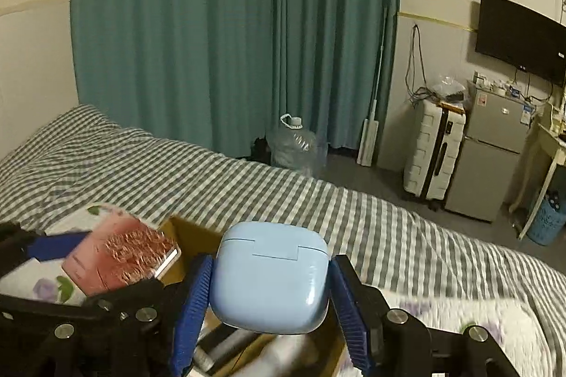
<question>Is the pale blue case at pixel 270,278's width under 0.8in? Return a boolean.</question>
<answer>false</answer>
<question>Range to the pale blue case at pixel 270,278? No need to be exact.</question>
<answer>10cm</answer>
